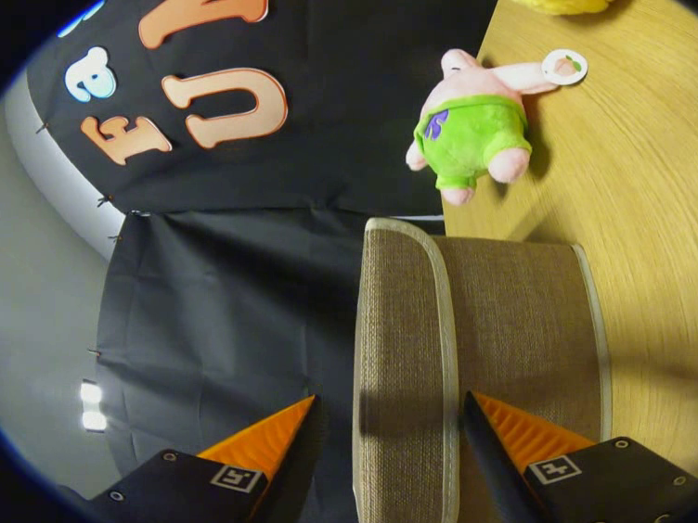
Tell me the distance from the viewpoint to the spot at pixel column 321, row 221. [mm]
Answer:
Depth: 997 millimetres.
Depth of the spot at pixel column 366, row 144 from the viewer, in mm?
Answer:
The camera is 766 millimetres from the spot at pixel column 366, row 144.
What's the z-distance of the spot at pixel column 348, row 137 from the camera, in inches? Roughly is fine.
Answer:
Approximately 29 inches.
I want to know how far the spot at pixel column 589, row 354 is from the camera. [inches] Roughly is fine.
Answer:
Roughly 6 inches.
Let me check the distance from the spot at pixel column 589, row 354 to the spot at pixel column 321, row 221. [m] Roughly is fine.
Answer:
I get 0.91 metres.
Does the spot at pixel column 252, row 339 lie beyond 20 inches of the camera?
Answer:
Yes.
